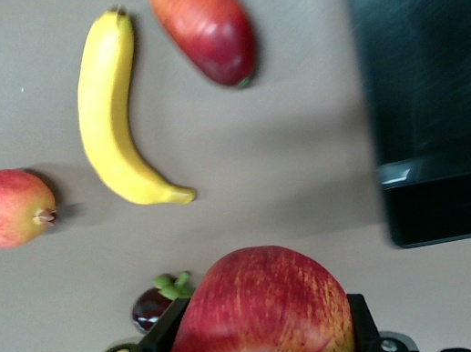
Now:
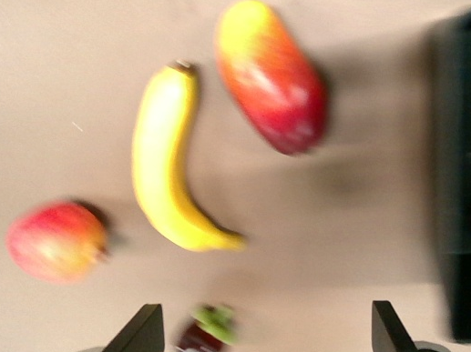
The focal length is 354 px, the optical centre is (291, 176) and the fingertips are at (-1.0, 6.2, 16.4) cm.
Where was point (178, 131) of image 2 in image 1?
[116, 74]
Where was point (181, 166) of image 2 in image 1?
[123, 114]
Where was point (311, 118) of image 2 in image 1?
[239, 45]
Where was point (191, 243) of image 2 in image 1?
[142, 196]
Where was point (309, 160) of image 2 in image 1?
[247, 99]
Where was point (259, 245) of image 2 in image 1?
[210, 198]
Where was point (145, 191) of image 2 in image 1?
[90, 142]
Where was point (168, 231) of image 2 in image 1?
[118, 185]
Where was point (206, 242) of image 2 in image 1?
[157, 195]
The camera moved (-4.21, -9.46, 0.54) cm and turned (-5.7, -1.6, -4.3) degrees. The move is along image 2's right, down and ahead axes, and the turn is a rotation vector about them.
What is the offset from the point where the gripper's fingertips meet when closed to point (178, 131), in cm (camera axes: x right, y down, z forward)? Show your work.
In image 1: (116, 74)
Lens distortion: small
Corrected for the turn = (116, 74) rotated by (5.7, 1.6, 4.3) degrees = (132, 23)
Shift in y = 23 - 131 = -108 px
Pixels from centre = 23 - 176 = -153 px
Depth = (focal length * move down - pixels from centre * move ahead) / shift = (354 * (-9.46) - (-153) * 0.54) / (-108) = (-3348.84 - (-82.62)) / (-108) = -3266.22 / (-108) = 30.2 cm
Right of the camera = (x - centre x) * depth / focal length = (178 - 291) * 30.2 / 354 = -9.6 cm
Down from the camera = (y - centre y) * depth / focal length = (131 - 176) * 30.2 / 354 = -3.8 cm
From the fingertips = (right, down, depth) - fingertips = (-9.6, -3.8, 30.2) - (-1.0, 6.2, 16.4) = (-8.6, -10.0, 13.8) cm
Between the fingers? no
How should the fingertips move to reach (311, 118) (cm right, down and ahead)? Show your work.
In image 1: (239, 45)
Lens distortion: small
Corrected for the turn = (239, 45) rotated by (5.7, 1.6, 4.3) degrees = (259, 0)
Shift in y = 0 - 118 = -118 px
Pixels from centre = 0 - 176 = -176 px
Depth = (focal length * move down - pixels from centre * move ahead) / shift = (354 * (-9.46) - (-176) * 0.54) / (-118) = (-3348.84 - (-95.04)) / (-118) = -3253.8 / (-118) = 27.6 cm
Right of the camera = (x - centre x) * depth / focal length = (311 - 291) * 27.6 / 354 = 1.6 cm
Down from the camera = (y - centre y) * depth / focal length = (118 - 176) * 27.6 / 354 = -4.5 cm
From the fingertips = (right, down, depth) - fingertips = (1.6, -4.5, 27.6) - (-1.0, 6.2, 16.4) = (2.6, -10.7, 11.2) cm
Between the fingers? no
